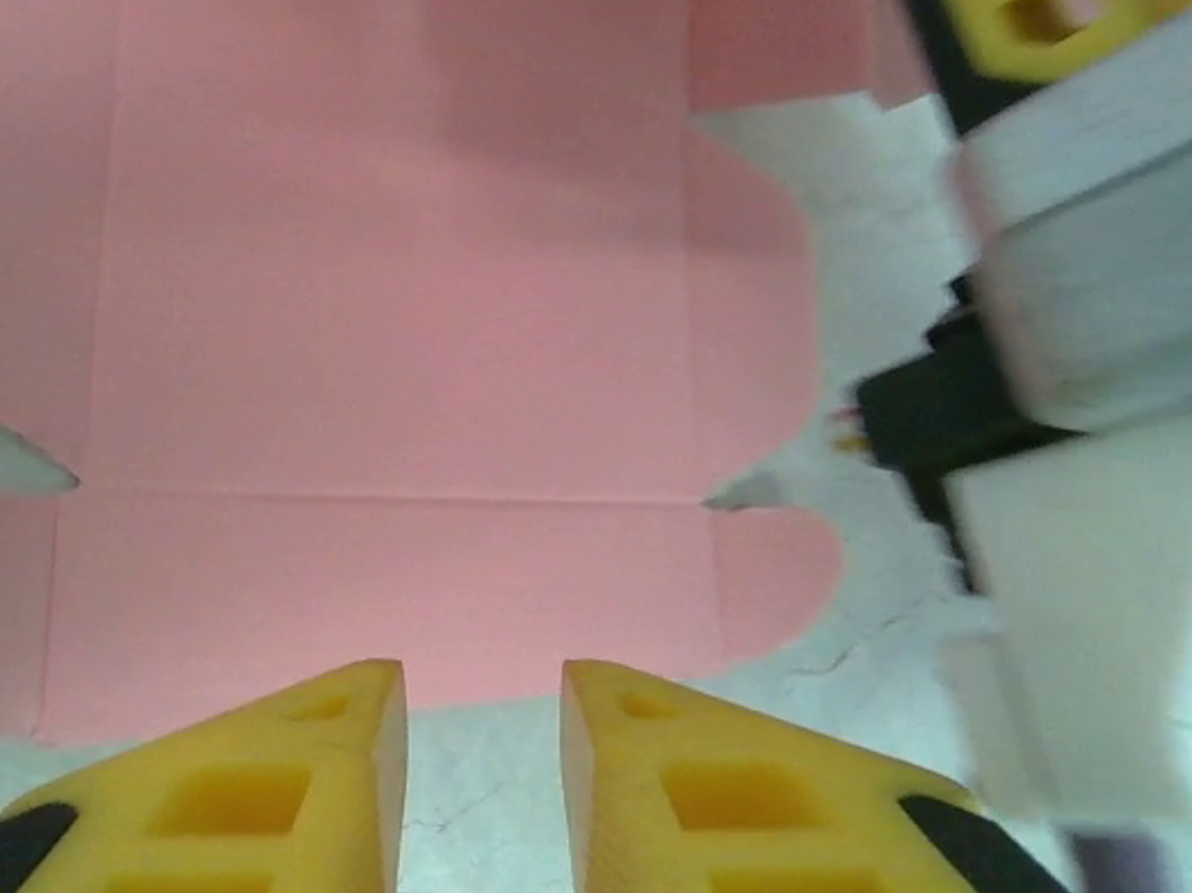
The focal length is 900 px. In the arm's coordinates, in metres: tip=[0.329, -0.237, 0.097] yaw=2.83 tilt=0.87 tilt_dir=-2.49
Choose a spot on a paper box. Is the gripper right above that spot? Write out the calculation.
Paper box: pixel (375, 277)
Spot straight below the gripper: (233, 658)
Error right in the picture ≈ 0.025 m
Error up in the picture ≈ 0.073 m
Picture right, in the arm's axes = (cos(yaw), sin(yaw)) = (cos(2.83), sin(2.83)) = (-0.952, 0.307)
Picture up, in the arm's axes = (-sin(yaw), cos(yaw)) = (-0.307, -0.952)
Move = error right × picture right + error up × picture up = 0.025 × (-0.952, 0.307) + 0.073 × (-0.307, -0.952) = (-0.046, -0.062) m
Goal = tip + move = (0.329, -0.237) + (-0.046, -0.062) = (0.283, -0.299) m
Length of the move = √((-0.046)² + (-0.062)²) = 0.077 m
Lined up (within 0.02 m)? 0.077 ≥ 0.02, so no
